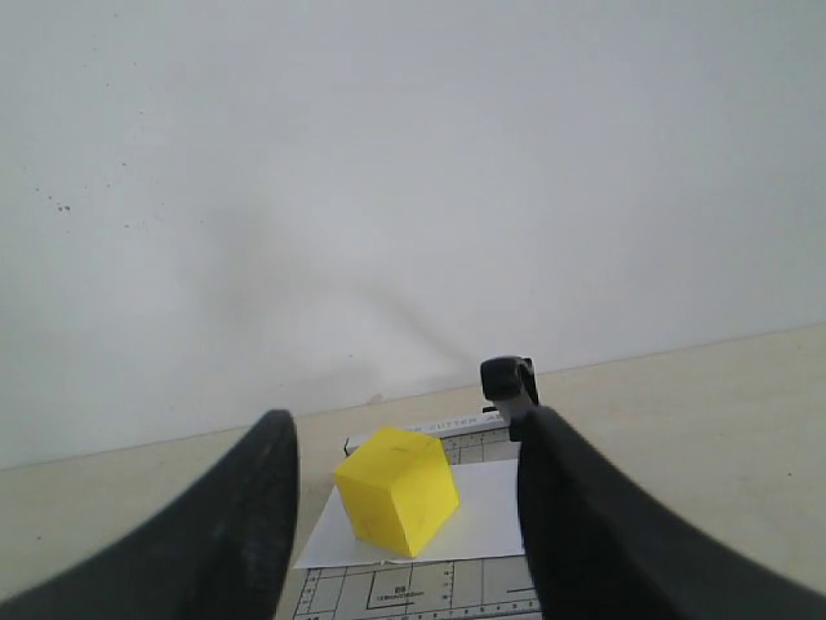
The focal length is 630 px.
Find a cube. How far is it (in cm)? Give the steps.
Position in the image: (396, 487)
Edges: (376, 432), (420, 549)
Size in pixels = √((420 - 376)² + (549 - 432)²) = 125 px
True size ≈ 9.2 cm
Distance from the camera = focal length × true size / size in pixels = 630 × 9.2 / 125 = 46.4 cm
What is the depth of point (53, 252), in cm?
75.7
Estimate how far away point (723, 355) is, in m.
0.666
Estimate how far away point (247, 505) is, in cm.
8.5
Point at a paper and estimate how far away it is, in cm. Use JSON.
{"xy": [483, 530], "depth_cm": 46.6}
